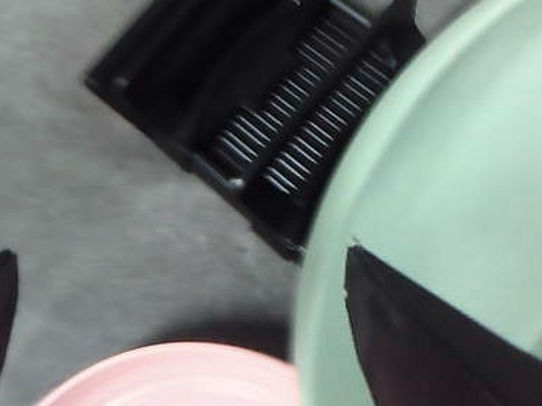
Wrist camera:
**Question:** Is the green plate at (482,205) positioned less than 51mm from the arm's fingertips?
**Answer:** no

**Question:** Along the approach vector, what's the offset from the TCP to the pink plate at (168,403)? Answer in a sentence.
**Answer:** Along the tool axis, the pink plate at (168,403) sits beyond the tool tip by 110mm.

**Question:** Where does the rack at (239,75) sit, left or right, with respect to the gripper? Answer in a sentence.
**Answer:** To reach the rack at (239,75), the hand has to go right.

**Question:** From the camera, how far is the rack at (239,75)? Answer in a sentence.
**Answer:** The camera sees the rack at (239,75) at a depth of 295mm.

**Question:** What lateral correction lines the TCP up with the pink plate at (168,403)? Answer in a sentence.
**Answer:** To be in line with the pink plate at (168,403), the fingertips should slide 5mm left.

**Question:** Where does the pink plate at (168,403) lie vertically with respect to the gripper's line of approach, according to the wrist camera? Answer in a sentence.
**Answer:** In the wrist view, the vertical jog that puts the tool tip in line with the pink plate at (168,403) is 144mm down.

